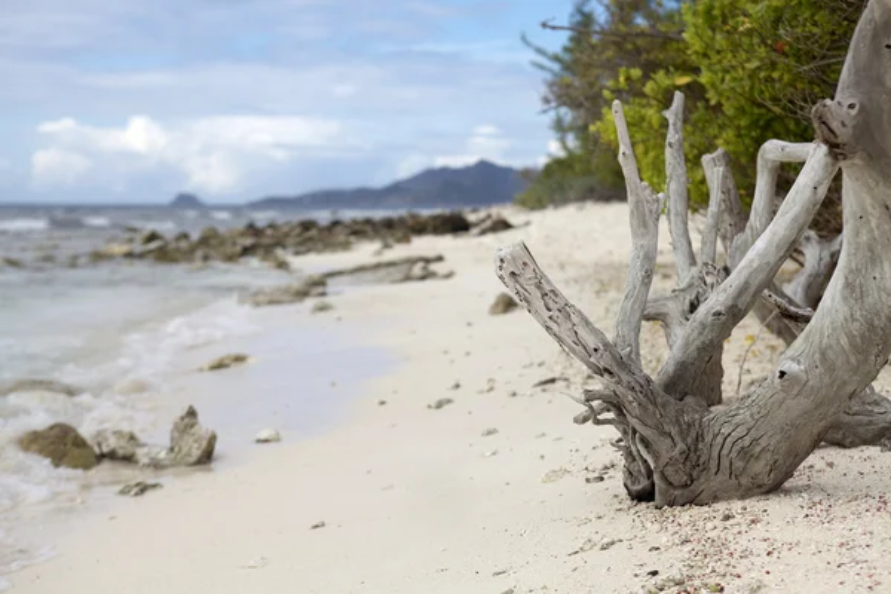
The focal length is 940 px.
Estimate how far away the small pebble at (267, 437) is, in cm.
842.2
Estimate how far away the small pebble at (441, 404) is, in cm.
895.3
